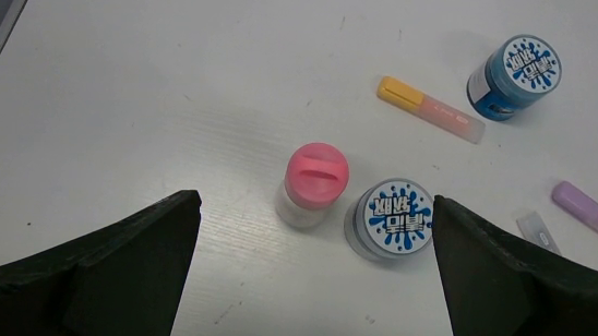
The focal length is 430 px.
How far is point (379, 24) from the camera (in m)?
0.467
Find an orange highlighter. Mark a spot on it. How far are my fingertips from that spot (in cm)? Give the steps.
Where the fingertips would meet: at (313, 204), depth ≈ 14.9 cm
Orange highlighter: at (392, 92), depth ≈ 42.9 cm
Forward = object depth - fingertip depth = 42.9 - 14.9 = 28.0 cm
Right of the fingertips ≈ 6.8 cm
Down from the fingertips ≈ -8.1 cm
Straight-line distance = √(forward² + right² + down²) = √(28.0² + 6.8² + (-8.1)²) = 29.9 cm
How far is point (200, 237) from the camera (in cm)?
37.7
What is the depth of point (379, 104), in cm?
44.0
